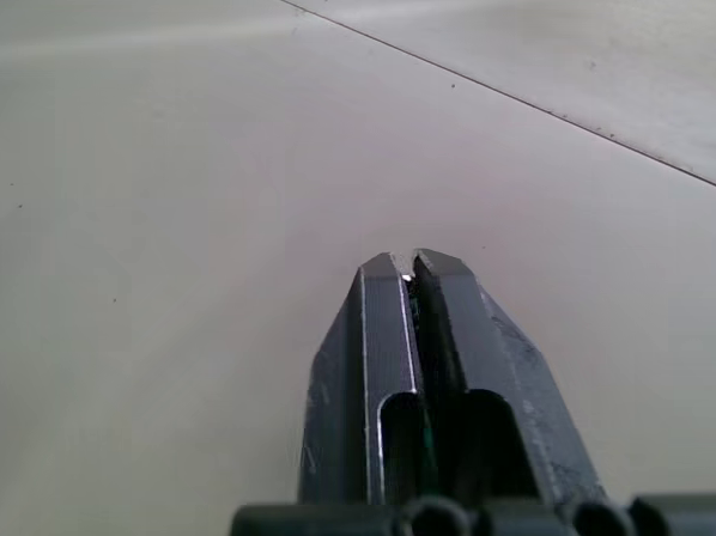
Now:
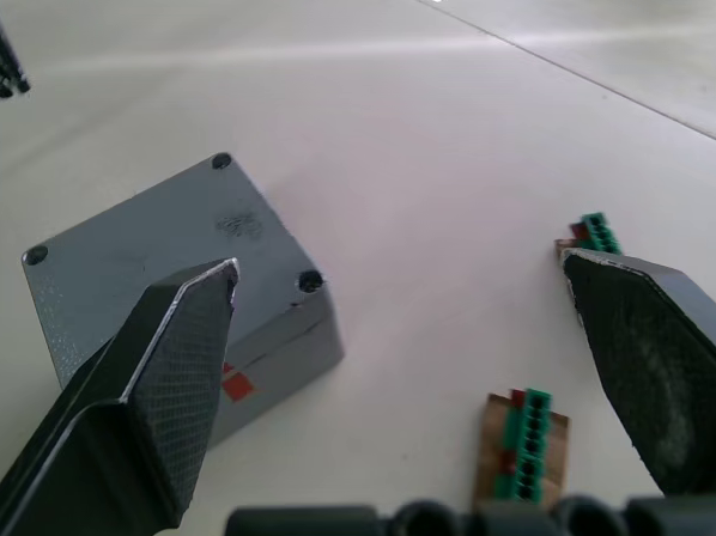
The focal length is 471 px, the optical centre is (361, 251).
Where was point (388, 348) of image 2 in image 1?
out of view
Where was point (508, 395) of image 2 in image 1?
out of view
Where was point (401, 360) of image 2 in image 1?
out of view
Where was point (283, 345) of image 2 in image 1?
out of view
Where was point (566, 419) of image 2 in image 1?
out of view
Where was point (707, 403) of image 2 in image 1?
on the gripper
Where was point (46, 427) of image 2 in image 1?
on the gripper
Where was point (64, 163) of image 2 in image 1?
out of view
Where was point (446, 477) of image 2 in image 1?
out of view
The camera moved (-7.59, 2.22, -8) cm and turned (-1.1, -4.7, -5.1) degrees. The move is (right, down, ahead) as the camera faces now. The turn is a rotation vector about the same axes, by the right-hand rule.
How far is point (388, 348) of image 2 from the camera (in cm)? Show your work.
In image 1: out of view, so can't triangulate
Depth ≈ 17.4 cm
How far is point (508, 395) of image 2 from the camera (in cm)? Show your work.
In image 1: out of view, so can't triangulate
Depth ≈ 15.8 cm
